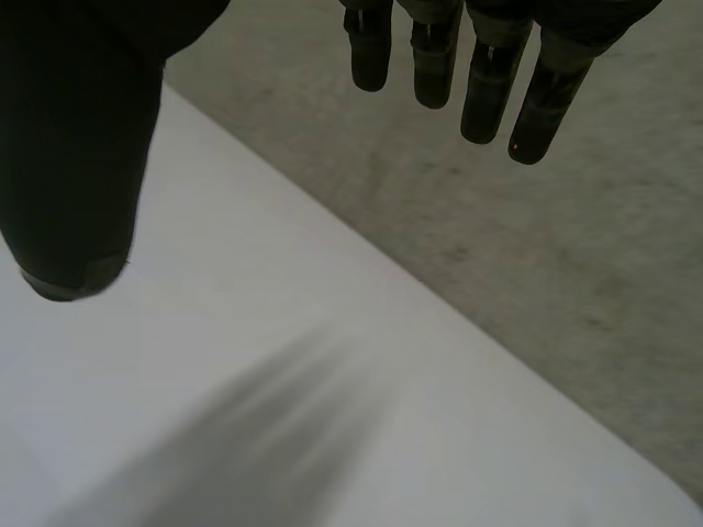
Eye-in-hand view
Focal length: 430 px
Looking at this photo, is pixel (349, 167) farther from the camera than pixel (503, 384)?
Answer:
yes
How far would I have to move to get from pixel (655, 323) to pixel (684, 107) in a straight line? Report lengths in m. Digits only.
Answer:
0.267
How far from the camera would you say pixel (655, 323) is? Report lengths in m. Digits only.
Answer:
0.554
